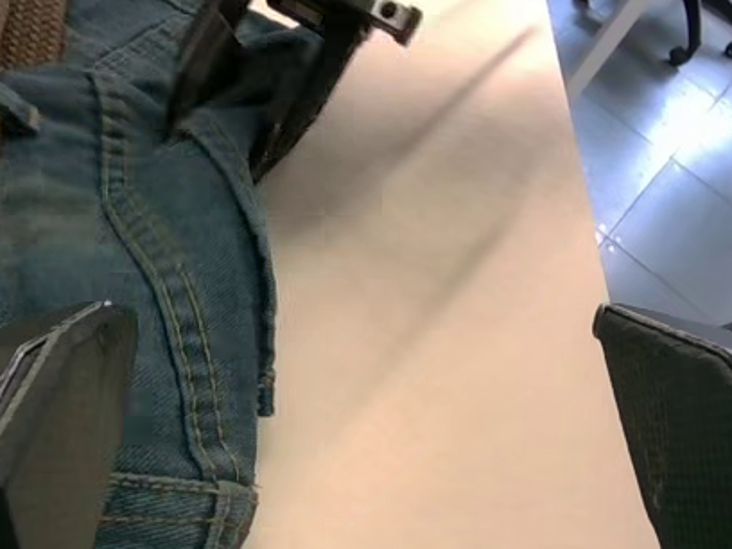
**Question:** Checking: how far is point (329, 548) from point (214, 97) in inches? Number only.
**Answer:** 6.4

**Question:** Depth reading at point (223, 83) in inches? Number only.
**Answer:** 10.4

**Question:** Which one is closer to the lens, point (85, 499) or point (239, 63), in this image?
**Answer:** point (85, 499)

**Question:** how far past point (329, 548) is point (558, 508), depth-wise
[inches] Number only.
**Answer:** 1.5

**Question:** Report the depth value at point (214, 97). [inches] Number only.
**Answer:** 10.3

